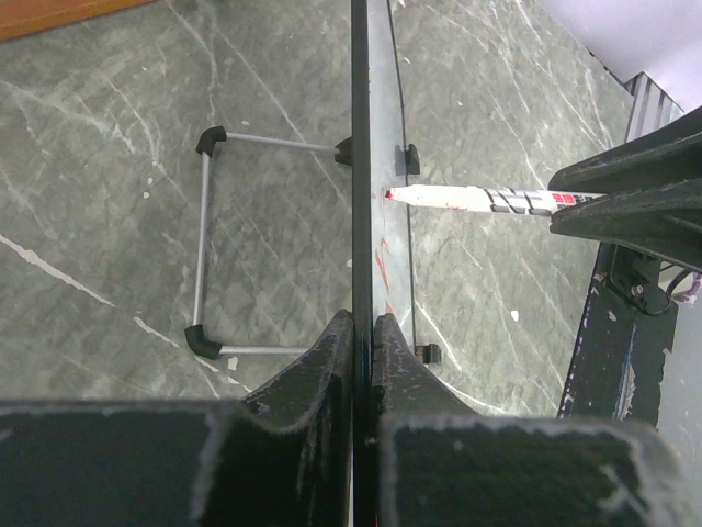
the surface at 222,293 depth value = 31.3 centimetres
nearest to cam (the surface at 611,251|the surface at 291,385) = the surface at 291,385
larger camera distance the surface at 635,411 or the surface at 383,336 = the surface at 635,411
deeper of the surface at 404,71 and the surface at 167,174 = the surface at 404,71
